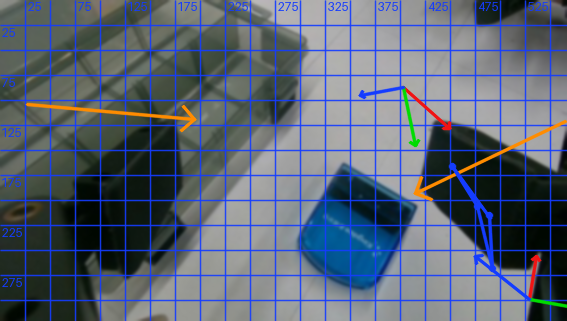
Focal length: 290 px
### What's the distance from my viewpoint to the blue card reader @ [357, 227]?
0.161 m.

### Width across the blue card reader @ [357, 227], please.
0.048 m.

